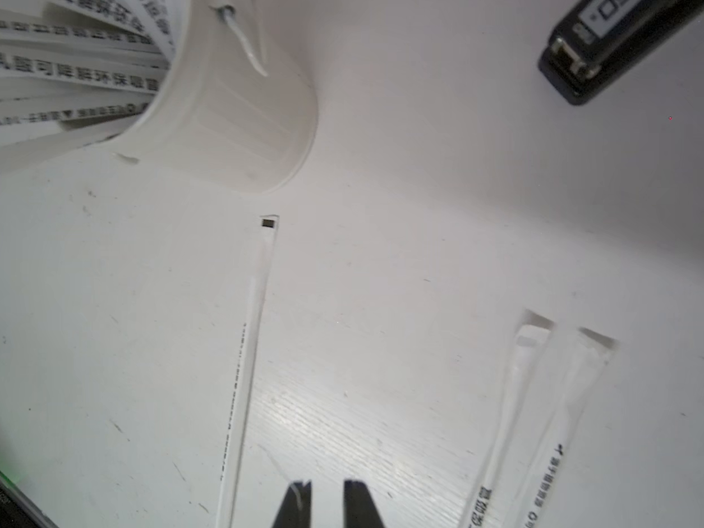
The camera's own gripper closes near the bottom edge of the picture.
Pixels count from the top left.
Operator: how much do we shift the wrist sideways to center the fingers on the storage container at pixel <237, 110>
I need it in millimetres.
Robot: To be in line with the storage container at pixel <237, 110>, the fingertips should slide 41 millimetres to the left.
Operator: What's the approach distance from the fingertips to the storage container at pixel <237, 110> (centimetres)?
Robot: The forward distance from the fingertips along the approach axis to the storage container at pixel <237, 110> is 13.6 centimetres.
